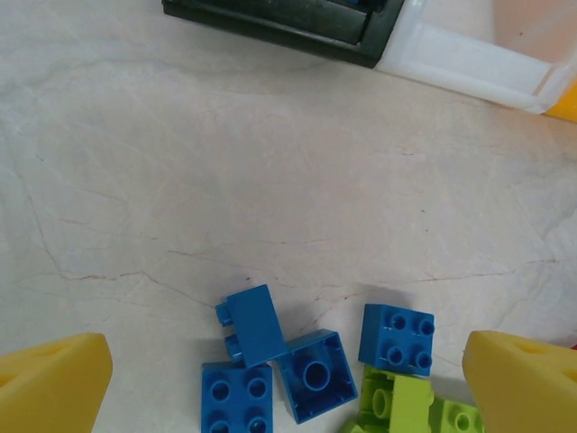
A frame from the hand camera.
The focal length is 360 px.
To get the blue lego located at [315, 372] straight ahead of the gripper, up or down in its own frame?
down
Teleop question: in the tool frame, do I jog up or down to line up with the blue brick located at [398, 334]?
down
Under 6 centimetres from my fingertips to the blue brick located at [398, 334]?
nope
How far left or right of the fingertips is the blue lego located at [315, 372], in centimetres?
right 1.5 centimetres
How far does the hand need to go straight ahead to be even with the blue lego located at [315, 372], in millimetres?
50 millimetres
